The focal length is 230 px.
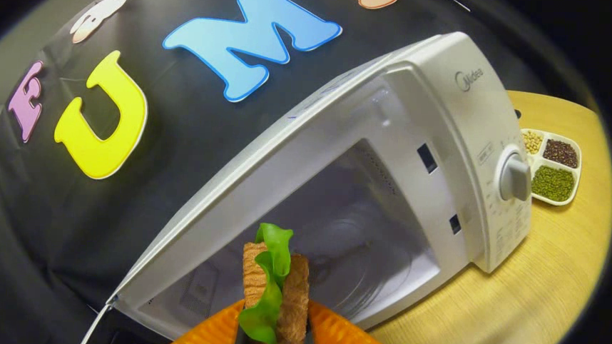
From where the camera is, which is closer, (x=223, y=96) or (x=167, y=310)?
(x=167, y=310)

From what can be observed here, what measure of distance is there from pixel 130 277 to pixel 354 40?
61.3cm

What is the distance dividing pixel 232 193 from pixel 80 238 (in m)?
0.681

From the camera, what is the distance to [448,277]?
187 mm

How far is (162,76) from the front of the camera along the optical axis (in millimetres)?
394

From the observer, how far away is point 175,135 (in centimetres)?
42.0

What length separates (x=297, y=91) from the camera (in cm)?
45.1

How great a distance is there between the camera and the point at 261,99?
17.35 inches

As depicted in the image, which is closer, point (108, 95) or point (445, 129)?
point (445, 129)

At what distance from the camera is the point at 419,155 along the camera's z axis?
0.462ft

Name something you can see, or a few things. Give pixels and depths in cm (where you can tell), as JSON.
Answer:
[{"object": "oven door", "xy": [98, 343]}, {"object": "glass turntable", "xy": [375, 264]}, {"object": "white divided dish", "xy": [554, 165]}, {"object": "microwave oven", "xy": [382, 180]}, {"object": "sandwich", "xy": [274, 301], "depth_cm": 9.4}, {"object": "round dial", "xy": [514, 178]}]

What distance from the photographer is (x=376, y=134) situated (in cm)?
13.2

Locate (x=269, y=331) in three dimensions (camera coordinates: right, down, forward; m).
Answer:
(-0.014, 0.084, 0.082)

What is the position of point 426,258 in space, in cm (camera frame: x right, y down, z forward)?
(13.2, 9.5, 20.3)

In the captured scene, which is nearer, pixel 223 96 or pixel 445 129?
pixel 445 129

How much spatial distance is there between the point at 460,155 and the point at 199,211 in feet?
0.538

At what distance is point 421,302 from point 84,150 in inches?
29.05

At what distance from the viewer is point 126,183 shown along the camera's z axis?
0.409 metres
